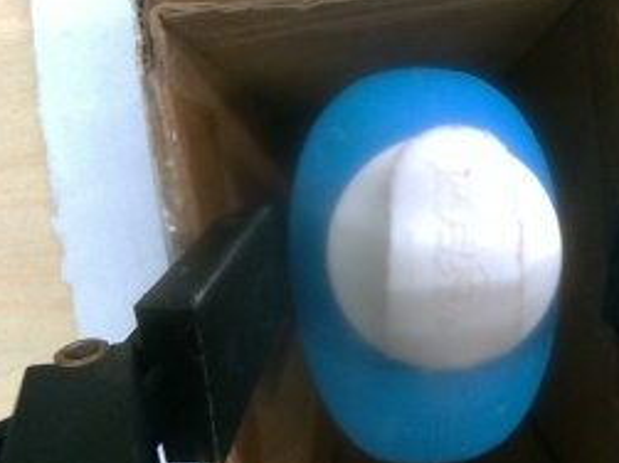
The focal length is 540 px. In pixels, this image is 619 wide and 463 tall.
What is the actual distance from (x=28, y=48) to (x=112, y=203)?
9.6cm

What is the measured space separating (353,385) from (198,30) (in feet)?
0.248

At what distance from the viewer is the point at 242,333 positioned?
0.271 ft

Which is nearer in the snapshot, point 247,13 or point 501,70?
point 247,13

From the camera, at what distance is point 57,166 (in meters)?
0.295

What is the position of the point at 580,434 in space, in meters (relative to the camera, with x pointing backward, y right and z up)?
(-0.153, 0.082, -0.062)

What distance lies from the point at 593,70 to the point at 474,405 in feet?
0.264

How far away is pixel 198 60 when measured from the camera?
0.121 meters

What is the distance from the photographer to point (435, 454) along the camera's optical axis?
101 millimetres

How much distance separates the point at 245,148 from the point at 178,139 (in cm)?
4.4

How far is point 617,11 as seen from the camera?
3.99 inches

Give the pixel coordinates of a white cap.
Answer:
(430, 267)

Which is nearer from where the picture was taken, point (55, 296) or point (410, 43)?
point (410, 43)

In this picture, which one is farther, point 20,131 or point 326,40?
point 20,131

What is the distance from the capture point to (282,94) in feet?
0.549

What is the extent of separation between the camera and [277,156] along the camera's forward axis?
18.7cm

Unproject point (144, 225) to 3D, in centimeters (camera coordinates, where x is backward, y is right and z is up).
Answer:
(-28.5, -8.1, 0.3)

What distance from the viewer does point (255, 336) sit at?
0.284 ft
